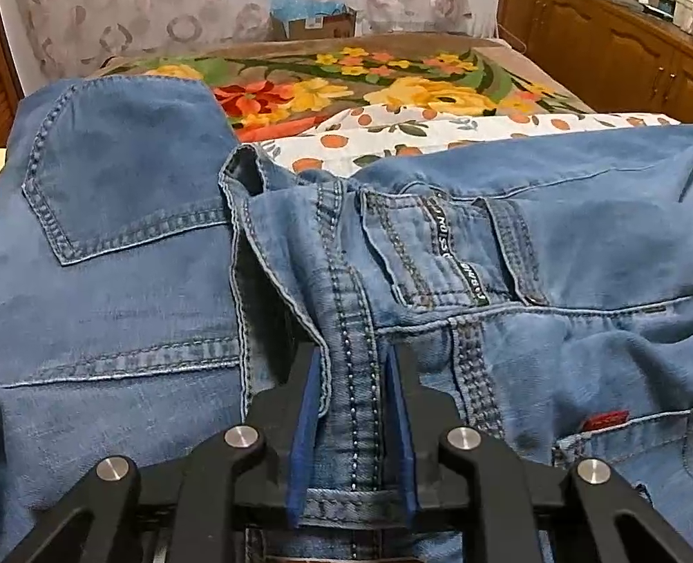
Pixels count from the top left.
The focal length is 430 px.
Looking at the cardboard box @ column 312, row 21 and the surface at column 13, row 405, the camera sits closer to the surface at column 13, row 405.
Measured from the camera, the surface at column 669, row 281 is 16 cm away.
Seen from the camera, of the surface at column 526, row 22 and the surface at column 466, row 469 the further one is the surface at column 526, row 22.
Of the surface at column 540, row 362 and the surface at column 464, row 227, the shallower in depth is the surface at column 540, row 362.
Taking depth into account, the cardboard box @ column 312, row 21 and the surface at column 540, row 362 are 169 cm apart.
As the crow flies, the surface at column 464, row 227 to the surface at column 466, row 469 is 12 cm.
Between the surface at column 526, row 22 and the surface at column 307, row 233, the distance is 204 cm.
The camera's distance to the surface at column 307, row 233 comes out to 16 cm.
